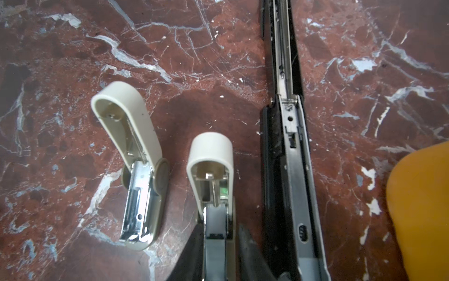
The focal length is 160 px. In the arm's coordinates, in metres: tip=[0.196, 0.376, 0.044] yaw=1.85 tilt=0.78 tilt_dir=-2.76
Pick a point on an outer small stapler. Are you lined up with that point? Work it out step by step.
Outer small stapler: at (117, 104)
Spot straight below the gripper: (217, 231)
Error right in the picture ≈ -0.047 m
Error up in the picture ≈ 0.061 m
Picture right, in the arm's axes = (cos(yaw), sin(yaw)) = (cos(1.85), sin(1.85)) = (-0.276, 0.961)
Picture up, in the arm's axes = (-sin(yaw), cos(yaw)) = (-0.961, -0.276)
Move = error right × picture right + error up × picture up = -0.047 × (-0.276, 0.961) + 0.061 × (-0.961, -0.276) = (-0.046, -0.062) m
Goal = tip + move = (0.196, 0.376) + (-0.046, -0.062) = (0.150, 0.314) m
Length of the move = √((-0.046)² + (-0.062)²) = 0.077 m
Lined up (within 0.02 m)? 0.077 ≥ 0.02, so no
